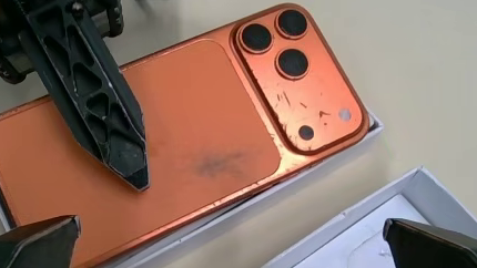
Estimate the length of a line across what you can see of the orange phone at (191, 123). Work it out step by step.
Actual size ≈ 16.1 cm
Opposite edges: (5, 210), (335, 58)
Apparent size = √((335 - 5)² + (210 - 58)²) = 363 px
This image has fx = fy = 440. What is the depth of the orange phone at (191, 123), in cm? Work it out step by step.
Distance = focal length · actual size / apparent size = 440 · 16.1 / 363 = 19.5 cm
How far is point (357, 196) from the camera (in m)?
0.223
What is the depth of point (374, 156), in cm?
23.2
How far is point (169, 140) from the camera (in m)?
0.185
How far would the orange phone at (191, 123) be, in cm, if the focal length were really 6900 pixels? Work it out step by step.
Distance = focal length · actual size / apparent size = 6900 · 16.1 / 363 = 306.0 cm
